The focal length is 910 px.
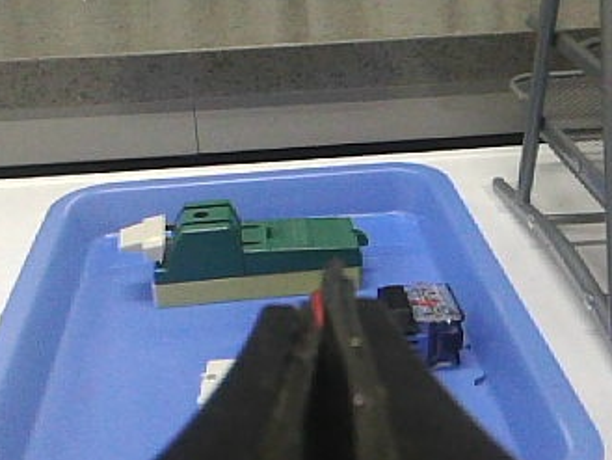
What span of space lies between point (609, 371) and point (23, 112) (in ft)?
1.56

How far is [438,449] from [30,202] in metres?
0.64

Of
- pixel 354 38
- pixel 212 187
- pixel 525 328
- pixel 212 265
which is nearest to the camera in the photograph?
pixel 525 328

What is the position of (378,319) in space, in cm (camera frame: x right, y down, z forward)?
(0.9, 1.1, 11.1)

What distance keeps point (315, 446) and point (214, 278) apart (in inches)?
16.80

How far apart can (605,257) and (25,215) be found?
39.9 cm

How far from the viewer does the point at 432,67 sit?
711 millimetres

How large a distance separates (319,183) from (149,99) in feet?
0.57

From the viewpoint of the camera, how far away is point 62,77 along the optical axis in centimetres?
69.6

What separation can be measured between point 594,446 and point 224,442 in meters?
0.32

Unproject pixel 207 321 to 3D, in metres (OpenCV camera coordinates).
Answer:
(-0.055, 0.051, 0.518)

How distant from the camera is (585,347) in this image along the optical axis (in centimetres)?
48.3

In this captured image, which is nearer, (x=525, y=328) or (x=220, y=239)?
(x=525, y=328)

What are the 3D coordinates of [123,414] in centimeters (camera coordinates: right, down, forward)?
(-8.7, 8.7, 44.6)

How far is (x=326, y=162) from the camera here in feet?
2.39

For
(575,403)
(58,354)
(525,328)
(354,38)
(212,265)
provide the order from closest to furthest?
(575,403) → (525,328) → (58,354) → (212,265) → (354,38)

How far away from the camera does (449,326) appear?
45.5 centimetres

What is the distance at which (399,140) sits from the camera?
744mm

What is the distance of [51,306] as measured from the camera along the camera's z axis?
1.678ft

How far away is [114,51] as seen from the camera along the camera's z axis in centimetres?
70.5

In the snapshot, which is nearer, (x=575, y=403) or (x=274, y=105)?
(x=575, y=403)

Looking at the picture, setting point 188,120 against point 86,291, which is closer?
point 86,291

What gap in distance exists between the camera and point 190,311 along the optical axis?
1.727 ft
